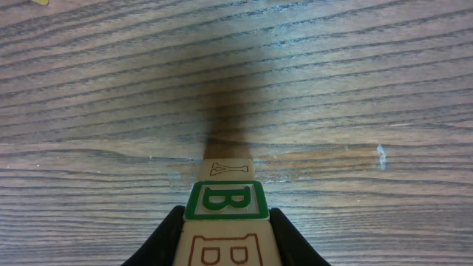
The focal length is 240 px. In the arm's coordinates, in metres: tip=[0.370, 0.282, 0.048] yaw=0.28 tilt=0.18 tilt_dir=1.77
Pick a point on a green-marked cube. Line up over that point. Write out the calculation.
Green-marked cube: at (222, 199)
Going straight down, the gripper lands at: (233, 168)
Offset right in the picture ~ -0.004 m
Offset up in the picture ~ 0.011 m (measured in the arm's xy plane; from this camera angle, the point appears below the landing spot)
Picture right, in the arm's axes = (cos(yaw), sin(yaw)) = (cos(0.28), sin(0.28)) = (0.961, 0.276)
Picture up, in the arm's axes = (-sin(yaw), cos(yaw)) = (-0.276, 0.961)
Move = offset right * picture right + offset up * picture up = -0.004 * (0.961, 0.276) + 0.011 * (-0.276, 0.961) = (-0.007, 0.009) m
Target = tip + move = (0.370, 0.282) + (-0.007, 0.009) = (0.363, 0.291) m
Length of the move = sqrt((-0.007)**2 + 0.009**2) = 0.011 m
Lined up to begin with (within 0.02 m)? 0.011 < 0.02, so yes
